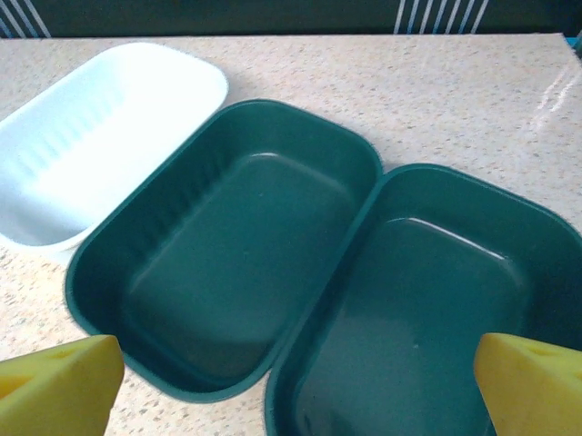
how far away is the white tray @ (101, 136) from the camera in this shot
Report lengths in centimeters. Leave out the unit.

39.4

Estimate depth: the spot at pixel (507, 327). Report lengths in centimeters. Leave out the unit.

27.9

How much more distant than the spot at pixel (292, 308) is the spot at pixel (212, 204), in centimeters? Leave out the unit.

5.6

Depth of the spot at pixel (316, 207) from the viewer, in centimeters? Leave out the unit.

34.3

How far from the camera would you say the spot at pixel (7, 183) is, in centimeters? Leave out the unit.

33.2

